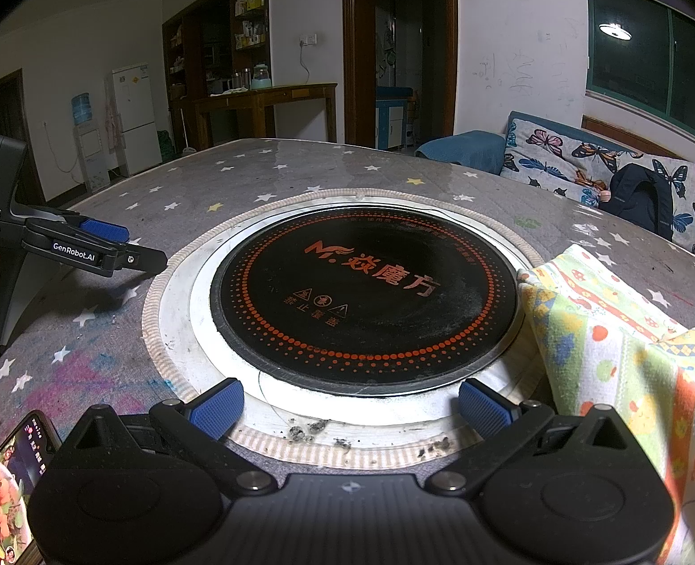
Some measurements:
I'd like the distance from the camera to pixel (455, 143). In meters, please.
1.272 meters, roughly.

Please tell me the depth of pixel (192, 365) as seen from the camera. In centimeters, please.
Estimated at 16.2 centimeters.

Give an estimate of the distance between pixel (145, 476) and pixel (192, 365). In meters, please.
It's about 0.124 meters.

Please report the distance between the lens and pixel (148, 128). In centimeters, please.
Estimated at 354.6 centimeters.

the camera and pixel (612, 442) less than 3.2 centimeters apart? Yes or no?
No

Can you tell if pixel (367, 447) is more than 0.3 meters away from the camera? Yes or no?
No

